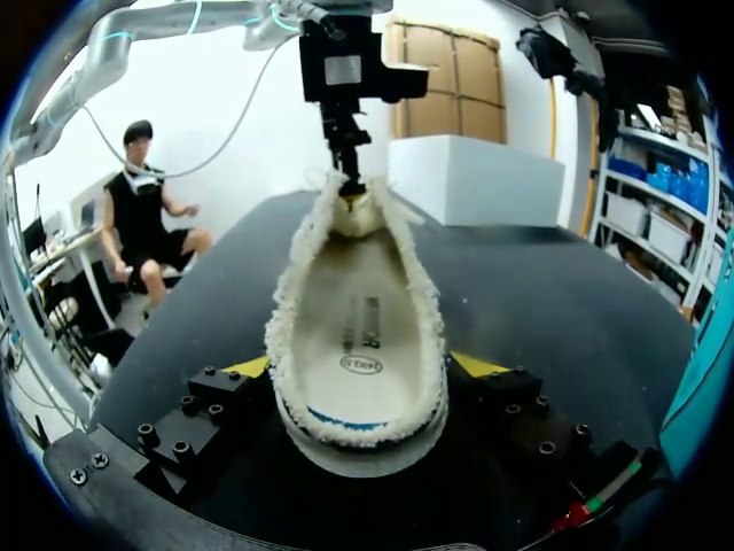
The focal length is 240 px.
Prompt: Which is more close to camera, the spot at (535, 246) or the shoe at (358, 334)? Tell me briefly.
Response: The shoe at (358, 334) is closer to the camera.

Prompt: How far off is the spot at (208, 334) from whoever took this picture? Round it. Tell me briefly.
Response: 6 inches.

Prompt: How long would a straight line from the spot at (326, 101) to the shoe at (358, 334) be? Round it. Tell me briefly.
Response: It comes to 7 inches.

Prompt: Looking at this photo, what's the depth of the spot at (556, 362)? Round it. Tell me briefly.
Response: About 5 inches from the camera.

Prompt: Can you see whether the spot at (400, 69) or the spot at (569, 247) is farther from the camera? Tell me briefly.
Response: Probably the spot at (569, 247).

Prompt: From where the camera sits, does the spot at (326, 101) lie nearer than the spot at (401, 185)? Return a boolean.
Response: true

